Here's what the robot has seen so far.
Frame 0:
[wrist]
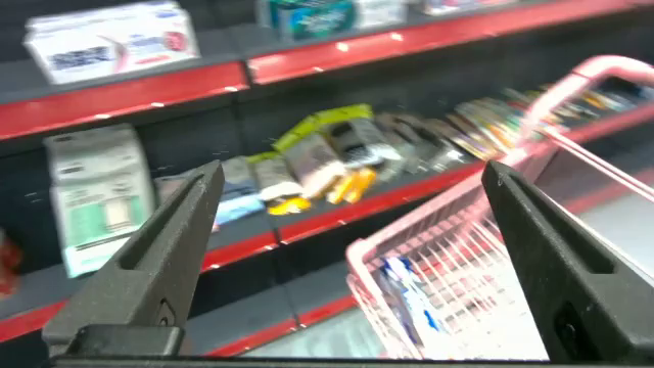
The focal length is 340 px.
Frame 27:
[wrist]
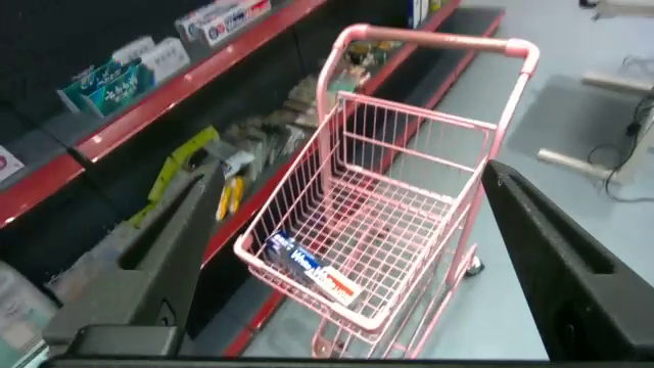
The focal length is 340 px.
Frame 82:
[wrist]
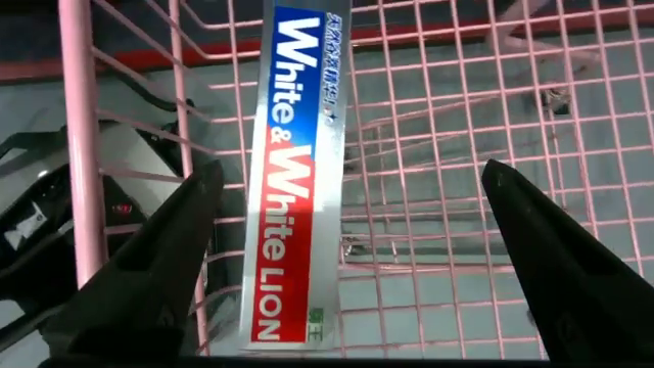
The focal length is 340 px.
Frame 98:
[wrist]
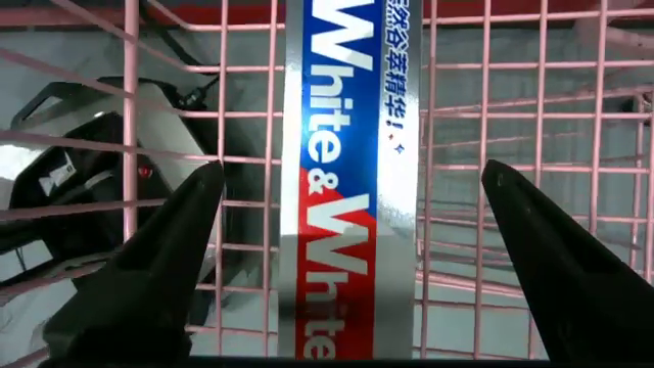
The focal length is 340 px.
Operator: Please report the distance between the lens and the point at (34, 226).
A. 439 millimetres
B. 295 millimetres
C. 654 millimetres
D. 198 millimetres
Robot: C. 654 millimetres
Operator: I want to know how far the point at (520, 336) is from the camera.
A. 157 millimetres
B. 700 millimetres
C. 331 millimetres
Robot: B. 700 millimetres
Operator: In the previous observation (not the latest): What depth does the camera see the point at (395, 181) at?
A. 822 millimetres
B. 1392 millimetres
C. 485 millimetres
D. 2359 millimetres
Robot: A. 822 millimetres
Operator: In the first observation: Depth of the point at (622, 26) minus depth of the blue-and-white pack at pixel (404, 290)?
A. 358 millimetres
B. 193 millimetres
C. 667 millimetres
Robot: C. 667 millimetres
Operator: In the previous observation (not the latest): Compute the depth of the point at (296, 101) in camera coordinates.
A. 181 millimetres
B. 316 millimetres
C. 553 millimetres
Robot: A. 181 millimetres
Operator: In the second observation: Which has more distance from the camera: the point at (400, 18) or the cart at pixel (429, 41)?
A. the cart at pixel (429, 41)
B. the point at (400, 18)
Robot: B. the point at (400, 18)
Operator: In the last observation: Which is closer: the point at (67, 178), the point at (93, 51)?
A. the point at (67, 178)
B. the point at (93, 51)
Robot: A. the point at (67, 178)
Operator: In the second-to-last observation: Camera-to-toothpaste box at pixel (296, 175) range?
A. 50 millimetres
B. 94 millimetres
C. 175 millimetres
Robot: C. 175 millimetres
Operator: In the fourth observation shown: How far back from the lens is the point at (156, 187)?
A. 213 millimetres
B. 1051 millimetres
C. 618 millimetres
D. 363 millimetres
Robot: C. 618 millimetres
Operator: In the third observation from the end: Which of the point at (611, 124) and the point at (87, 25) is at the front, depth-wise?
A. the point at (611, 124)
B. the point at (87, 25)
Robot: B. the point at (87, 25)
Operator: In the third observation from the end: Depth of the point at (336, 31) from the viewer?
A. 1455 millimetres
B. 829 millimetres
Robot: A. 1455 millimetres
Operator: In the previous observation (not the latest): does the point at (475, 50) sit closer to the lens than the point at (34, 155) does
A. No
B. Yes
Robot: A. No
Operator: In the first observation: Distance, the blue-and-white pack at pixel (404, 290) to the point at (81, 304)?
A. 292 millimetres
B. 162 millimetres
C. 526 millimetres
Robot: C. 526 millimetres
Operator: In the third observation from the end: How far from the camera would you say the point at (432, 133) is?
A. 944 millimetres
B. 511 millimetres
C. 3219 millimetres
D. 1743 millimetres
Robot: D. 1743 millimetres
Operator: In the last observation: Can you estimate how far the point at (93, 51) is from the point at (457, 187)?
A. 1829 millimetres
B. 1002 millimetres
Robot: B. 1002 millimetres
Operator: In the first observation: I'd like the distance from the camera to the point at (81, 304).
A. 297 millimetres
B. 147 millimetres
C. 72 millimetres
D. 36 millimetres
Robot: C. 72 millimetres
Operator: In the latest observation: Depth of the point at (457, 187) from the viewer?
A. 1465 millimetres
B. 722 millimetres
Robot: B. 722 millimetres
